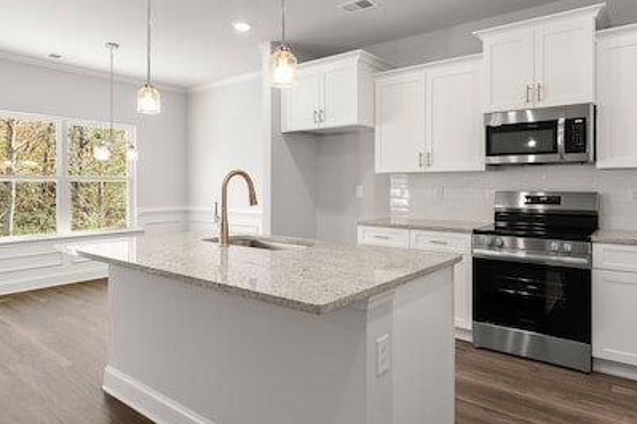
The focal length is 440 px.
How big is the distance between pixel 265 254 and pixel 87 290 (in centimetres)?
408

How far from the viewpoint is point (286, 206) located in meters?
4.65

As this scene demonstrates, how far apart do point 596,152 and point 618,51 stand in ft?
2.31

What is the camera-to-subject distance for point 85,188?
5.89m

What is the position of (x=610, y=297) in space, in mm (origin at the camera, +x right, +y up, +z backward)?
(1888, -538, -2912)

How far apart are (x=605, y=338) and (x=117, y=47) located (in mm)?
5098

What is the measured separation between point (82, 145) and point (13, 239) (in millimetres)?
1387

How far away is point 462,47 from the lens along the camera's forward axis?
398cm

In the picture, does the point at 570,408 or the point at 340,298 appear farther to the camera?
the point at 570,408

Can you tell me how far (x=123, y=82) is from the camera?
6.03 metres

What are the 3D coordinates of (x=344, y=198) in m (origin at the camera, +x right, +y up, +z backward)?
(0.28, 0.17, -4.84)

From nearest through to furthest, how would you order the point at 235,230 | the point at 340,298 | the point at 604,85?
the point at 340,298 → the point at 604,85 → the point at 235,230

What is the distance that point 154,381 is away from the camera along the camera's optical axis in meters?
2.54

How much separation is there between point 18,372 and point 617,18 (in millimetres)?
4951

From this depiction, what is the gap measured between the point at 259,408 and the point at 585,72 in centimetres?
296

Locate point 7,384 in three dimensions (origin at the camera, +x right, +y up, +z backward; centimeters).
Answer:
(-195, -107, -295)

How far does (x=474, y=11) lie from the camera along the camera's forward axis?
3.63m

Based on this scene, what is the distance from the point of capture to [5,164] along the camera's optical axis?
5166 mm

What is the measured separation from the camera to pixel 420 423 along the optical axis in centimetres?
200

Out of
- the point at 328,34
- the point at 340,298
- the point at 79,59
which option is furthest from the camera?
the point at 79,59

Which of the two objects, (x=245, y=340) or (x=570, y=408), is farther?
(x=570, y=408)

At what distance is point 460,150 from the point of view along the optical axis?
3719 mm

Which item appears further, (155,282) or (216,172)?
(216,172)
